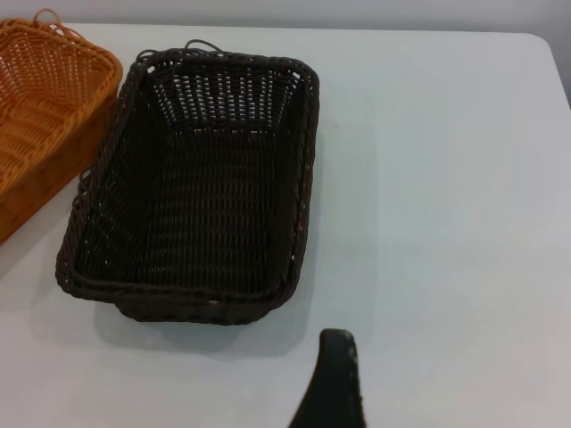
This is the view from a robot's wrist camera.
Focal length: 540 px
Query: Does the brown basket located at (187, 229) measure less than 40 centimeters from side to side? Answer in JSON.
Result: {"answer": true}
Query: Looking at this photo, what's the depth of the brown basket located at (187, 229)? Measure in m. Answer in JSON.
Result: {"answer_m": 0.566}
